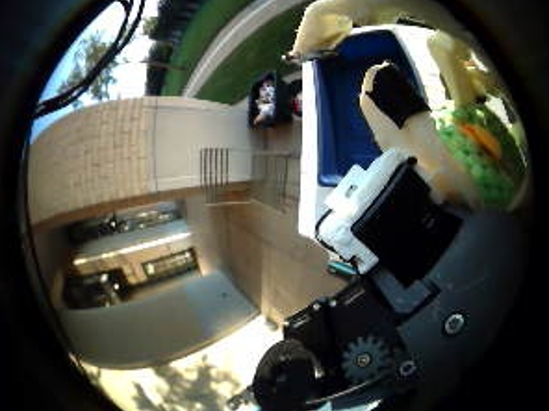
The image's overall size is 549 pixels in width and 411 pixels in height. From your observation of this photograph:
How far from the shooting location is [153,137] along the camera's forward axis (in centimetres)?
81.1

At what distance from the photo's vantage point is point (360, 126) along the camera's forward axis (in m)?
0.293

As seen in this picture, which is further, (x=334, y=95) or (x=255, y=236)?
(x=255, y=236)

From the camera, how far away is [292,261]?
173.2 centimetres

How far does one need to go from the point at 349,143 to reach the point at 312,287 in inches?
68.19

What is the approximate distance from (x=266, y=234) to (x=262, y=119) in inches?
58.32

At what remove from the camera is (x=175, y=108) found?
2.834 ft

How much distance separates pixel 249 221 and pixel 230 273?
2018mm

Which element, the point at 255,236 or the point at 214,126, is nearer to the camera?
the point at 214,126

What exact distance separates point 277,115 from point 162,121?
99.0 centimetres

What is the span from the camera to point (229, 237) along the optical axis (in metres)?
3.010

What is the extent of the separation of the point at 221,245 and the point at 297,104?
3410 mm

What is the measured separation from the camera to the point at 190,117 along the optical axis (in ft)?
3.231

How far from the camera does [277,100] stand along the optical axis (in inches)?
41.82

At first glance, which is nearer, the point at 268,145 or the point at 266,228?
the point at 268,145

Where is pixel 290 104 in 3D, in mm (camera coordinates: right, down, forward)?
(145, -921, 1100)

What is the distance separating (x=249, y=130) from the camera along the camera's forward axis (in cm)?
145.3

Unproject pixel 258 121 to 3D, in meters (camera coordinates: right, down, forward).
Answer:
(-0.157, -0.839, 1.259)

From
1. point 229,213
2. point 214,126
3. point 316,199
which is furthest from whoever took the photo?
point 229,213

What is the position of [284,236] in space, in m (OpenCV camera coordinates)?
(0.127, 0.384, 1.739)

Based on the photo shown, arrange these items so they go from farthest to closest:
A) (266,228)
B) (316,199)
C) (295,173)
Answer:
(266,228), (295,173), (316,199)

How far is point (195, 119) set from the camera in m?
1.023

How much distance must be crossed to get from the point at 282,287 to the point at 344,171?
2.109m
